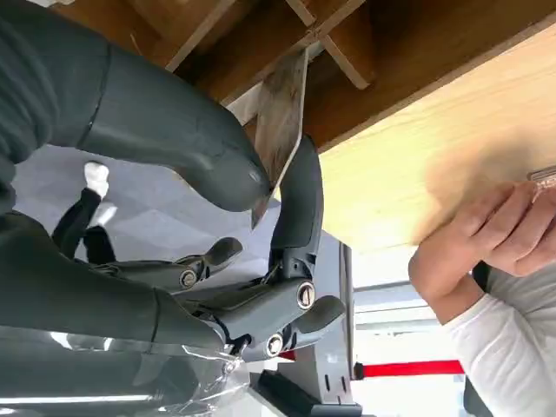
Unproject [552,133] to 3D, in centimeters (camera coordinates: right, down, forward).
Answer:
(27.0, -7.4, 36.6)

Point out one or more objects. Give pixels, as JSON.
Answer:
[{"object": "card", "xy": [280, 118]}]

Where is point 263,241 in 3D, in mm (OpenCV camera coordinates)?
(-103, 241, 2703)

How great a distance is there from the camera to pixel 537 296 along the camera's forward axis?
0.678m

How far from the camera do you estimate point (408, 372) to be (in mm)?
1455

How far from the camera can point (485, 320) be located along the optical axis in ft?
2.048

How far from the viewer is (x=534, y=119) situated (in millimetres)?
350

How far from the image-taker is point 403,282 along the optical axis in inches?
145.64

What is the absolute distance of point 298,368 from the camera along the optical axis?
1.213m

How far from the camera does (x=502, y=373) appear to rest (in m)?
0.621

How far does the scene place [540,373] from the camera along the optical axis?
61.3 cm
